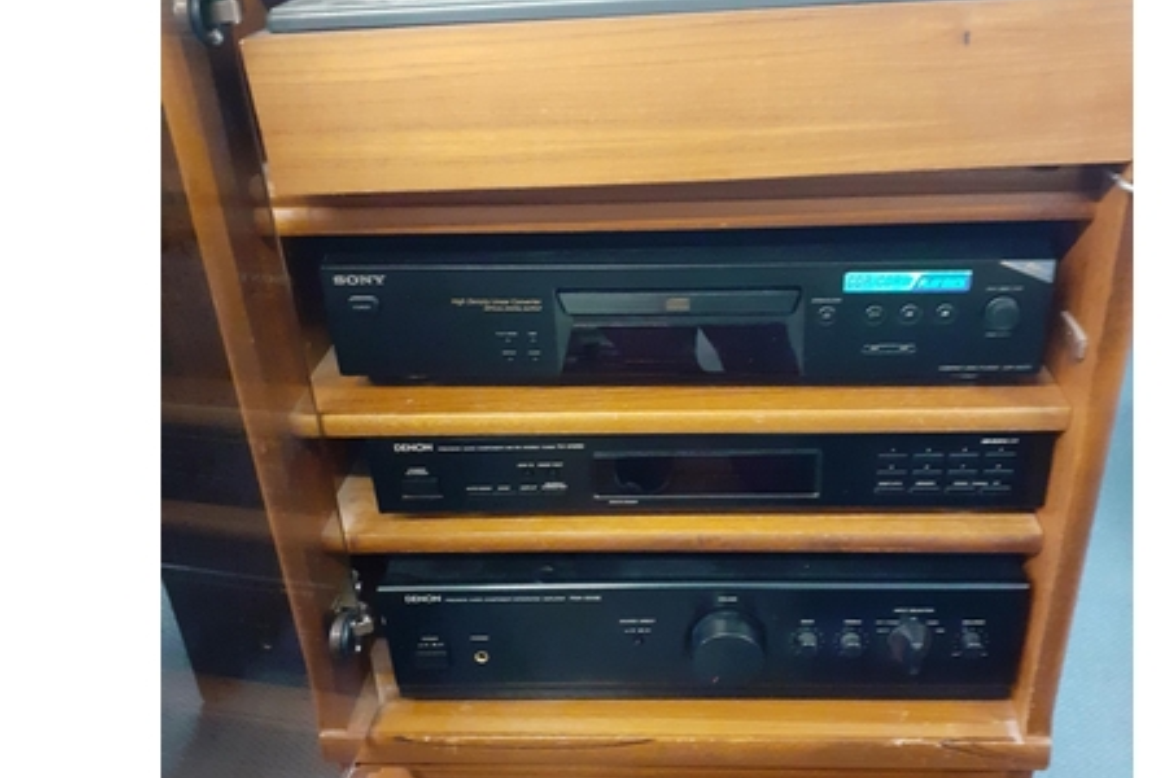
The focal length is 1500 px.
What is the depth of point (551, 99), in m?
0.840
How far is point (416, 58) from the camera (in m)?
0.832
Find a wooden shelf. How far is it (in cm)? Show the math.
Location: (711, 203)
Opposite edges: (268, 219), (1100, 195)
Apparent size = √((1100 − 268)² + (219 − 195)²) = 832 px
Actual size ≈ 50.4 cm
Depth = focal length × actual size ÷ apparent size = 1500 × 50.4 ÷ 832 = 90.9 cm
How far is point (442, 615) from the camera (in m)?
1.048
